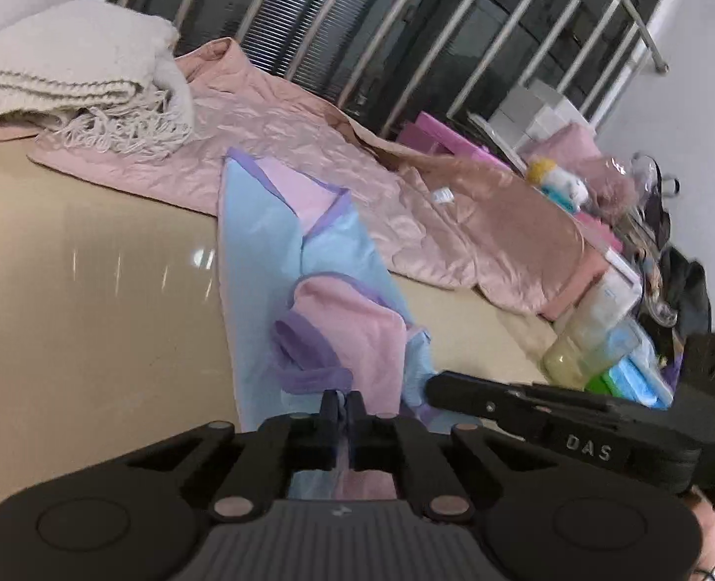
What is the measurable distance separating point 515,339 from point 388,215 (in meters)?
0.221

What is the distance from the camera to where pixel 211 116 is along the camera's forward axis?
0.462 meters

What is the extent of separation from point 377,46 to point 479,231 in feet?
1.519

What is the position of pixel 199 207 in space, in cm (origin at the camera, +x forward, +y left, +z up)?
(28.2, 13.0, 7.0)

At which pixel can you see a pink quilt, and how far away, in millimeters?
(304, 126), 631 millimeters

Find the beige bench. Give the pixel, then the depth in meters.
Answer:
(72, 279), 0.171 meters

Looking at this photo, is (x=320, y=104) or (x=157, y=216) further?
(x=320, y=104)

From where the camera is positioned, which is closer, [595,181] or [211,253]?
[211,253]

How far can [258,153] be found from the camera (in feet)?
1.404

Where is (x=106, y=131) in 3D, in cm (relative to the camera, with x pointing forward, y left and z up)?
(26.5, 23.3, 15.4)

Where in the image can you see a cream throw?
(47,76)

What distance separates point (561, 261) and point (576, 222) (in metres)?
0.077

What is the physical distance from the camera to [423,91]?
2.593ft

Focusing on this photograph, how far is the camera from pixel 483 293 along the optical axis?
437 millimetres

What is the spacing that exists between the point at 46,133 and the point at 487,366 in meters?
0.482

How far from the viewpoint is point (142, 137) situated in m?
0.287

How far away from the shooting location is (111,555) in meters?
0.038

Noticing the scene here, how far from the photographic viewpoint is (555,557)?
4.2 centimetres

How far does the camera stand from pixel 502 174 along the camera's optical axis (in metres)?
0.586

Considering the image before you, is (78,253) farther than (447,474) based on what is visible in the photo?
Yes

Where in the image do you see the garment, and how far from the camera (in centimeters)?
(265, 249), 27.3 centimeters
